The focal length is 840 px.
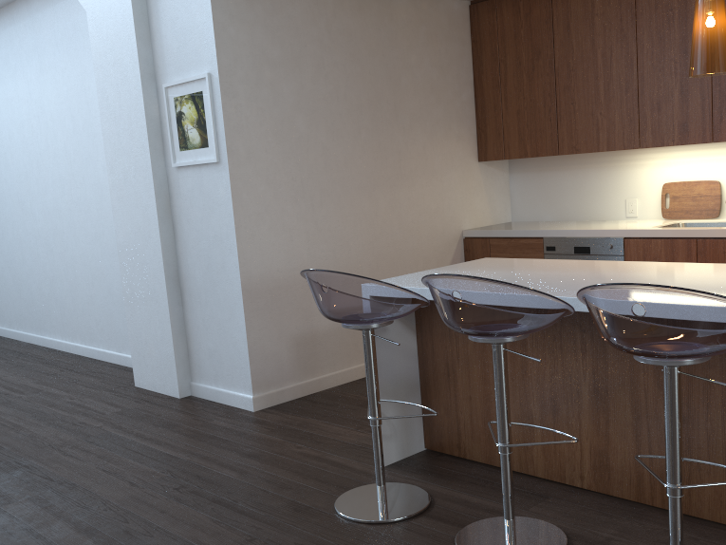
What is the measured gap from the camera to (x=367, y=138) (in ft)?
18.3

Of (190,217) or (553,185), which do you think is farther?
(553,185)

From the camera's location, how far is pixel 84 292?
694 cm

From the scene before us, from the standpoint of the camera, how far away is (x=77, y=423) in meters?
5.03

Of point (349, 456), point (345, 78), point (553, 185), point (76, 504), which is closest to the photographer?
point (76, 504)

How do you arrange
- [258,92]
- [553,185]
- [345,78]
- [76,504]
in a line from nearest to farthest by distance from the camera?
[76,504], [258,92], [345,78], [553,185]

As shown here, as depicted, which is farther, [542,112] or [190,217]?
[542,112]

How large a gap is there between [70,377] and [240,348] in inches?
79.5

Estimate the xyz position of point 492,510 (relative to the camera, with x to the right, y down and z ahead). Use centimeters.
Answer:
(51, 94, 331)

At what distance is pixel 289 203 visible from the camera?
5136 mm

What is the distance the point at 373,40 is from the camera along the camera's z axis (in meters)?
5.57

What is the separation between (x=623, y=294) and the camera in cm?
229

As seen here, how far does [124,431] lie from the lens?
4.79 m

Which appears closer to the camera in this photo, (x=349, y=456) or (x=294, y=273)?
(x=349, y=456)

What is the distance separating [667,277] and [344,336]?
2589 millimetres

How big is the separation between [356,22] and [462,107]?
1.14 m

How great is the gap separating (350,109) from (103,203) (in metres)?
2.21

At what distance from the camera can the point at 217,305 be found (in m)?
5.12

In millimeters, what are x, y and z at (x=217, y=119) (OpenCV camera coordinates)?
(-830, -874, 4832)

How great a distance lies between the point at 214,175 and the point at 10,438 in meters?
1.94

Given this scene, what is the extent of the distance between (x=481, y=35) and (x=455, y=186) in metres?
1.10

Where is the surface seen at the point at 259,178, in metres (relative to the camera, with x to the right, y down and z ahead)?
(-0.61, -0.55, 4.98)

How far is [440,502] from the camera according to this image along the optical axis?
11.2 feet
